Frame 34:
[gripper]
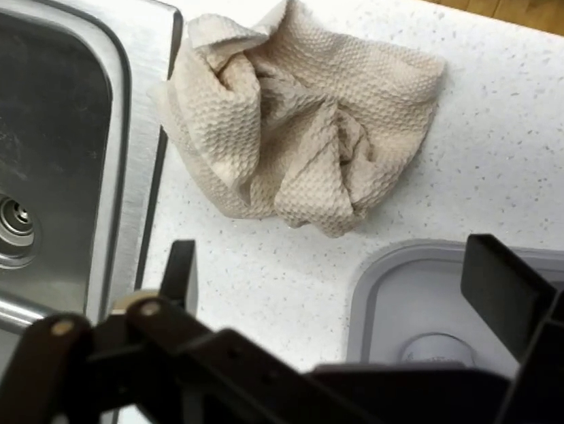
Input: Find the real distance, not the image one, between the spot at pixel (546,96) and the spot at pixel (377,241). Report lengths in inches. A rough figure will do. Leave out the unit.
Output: 6
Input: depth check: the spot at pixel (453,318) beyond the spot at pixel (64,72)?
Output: No.
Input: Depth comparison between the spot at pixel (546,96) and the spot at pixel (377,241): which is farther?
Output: spot at pixel (377,241)
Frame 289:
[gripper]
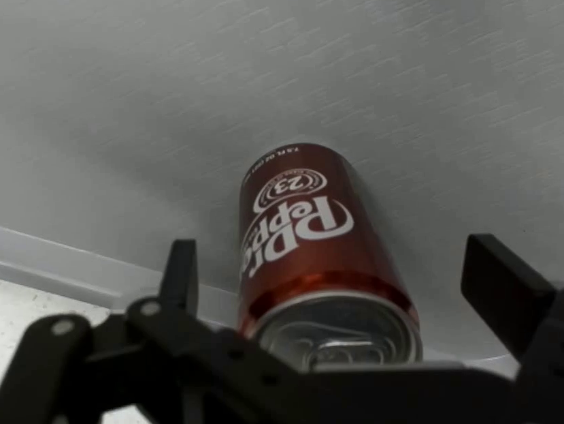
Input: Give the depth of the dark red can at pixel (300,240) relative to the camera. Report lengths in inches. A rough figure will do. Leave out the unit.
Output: 6
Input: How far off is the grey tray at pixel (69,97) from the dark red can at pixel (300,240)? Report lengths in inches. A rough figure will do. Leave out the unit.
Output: 5
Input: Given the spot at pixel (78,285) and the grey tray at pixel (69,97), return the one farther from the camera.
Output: spot at pixel (78,285)
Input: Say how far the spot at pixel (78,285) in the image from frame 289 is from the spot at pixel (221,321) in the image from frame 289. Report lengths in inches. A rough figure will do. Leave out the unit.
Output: 3
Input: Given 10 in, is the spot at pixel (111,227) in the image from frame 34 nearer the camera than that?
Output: No.
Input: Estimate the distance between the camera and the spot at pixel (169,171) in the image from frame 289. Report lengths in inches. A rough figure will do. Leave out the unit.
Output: 9
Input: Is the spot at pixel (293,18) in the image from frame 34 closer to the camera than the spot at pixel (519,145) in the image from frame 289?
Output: No.
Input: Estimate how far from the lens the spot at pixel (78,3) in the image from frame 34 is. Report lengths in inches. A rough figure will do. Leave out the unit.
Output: 14
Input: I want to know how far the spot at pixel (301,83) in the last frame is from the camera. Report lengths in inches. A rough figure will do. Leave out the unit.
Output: 8
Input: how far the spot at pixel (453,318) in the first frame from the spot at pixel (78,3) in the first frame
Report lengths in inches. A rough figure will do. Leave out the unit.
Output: 15
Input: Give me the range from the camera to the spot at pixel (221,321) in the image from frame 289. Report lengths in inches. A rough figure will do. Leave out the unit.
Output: 11
